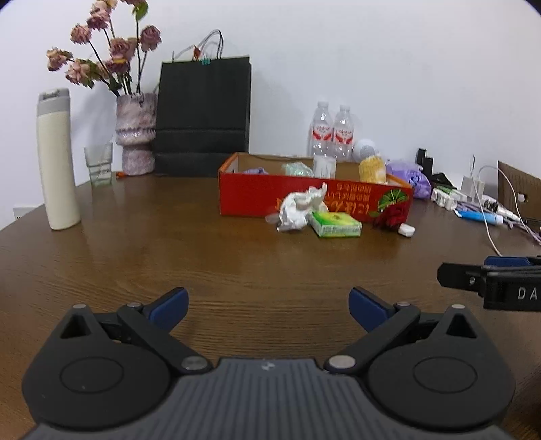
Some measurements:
> What's the camera's distance to the spot at pixel (128, 392)? I need it in centimeters.
Approximately 4.2 cm.
> Ranking the spot at pixel (375, 256) and the spot at pixel (177, 206) by distance from the camera, which comes out farther?
That's the spot at pixel (177, 206).
> What's the as-the-crow-flies distance from the spot at pixel (67, 181) to the spot at pixel (177, 206)? I need it in centimeters.
Straight line: 20.4 cm.
> how far away is the spot at pixel (67, 181) from the camera in this shot
I need it in centimeters.
I'd say 29.9 cm.
> How do the spot at pixel (255, 392) and the spot at pixel (116, 160) compare, which is closer to the camera?
The spot at pixel (255, 392) is in front.
> Please determine how far apart the spot at pixel (255, 392) and the spot at pixel (288, 11) are. I need it in centimeters.
Looks like 85.7 cm.
> Camera-to-spot at pixel (288, 11) range? I need it in centimeters.
It's about 55.5 cm away.
